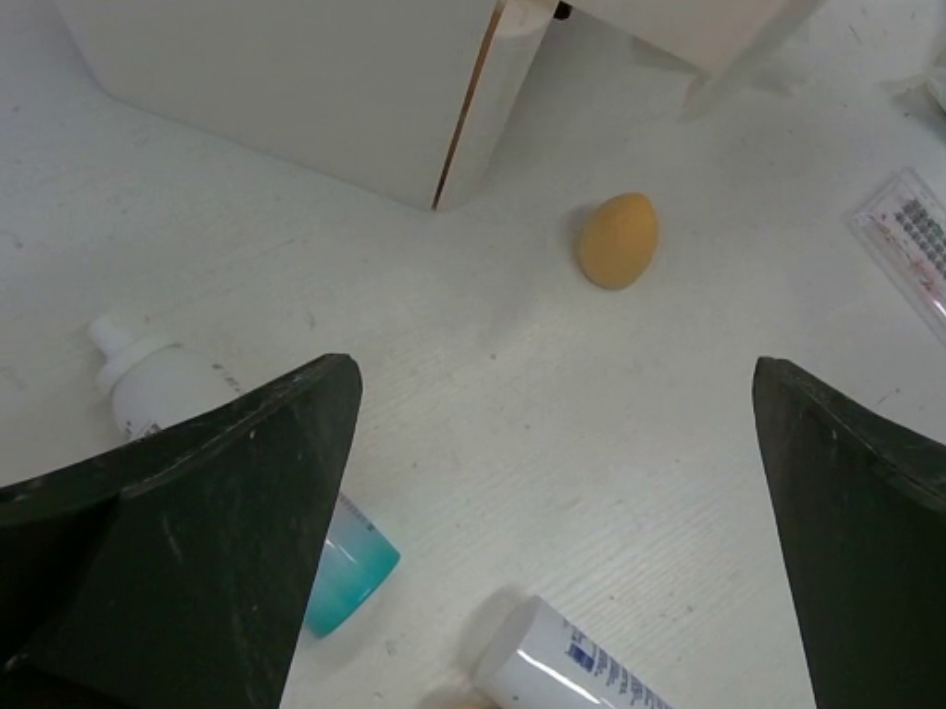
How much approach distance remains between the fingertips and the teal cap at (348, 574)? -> 1.0 cm
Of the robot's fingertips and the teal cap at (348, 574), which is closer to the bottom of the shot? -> the teal cap at (348, 574)
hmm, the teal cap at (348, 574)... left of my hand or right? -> left
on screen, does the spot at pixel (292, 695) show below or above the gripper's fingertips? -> below
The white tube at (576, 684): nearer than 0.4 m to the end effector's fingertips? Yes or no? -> yes
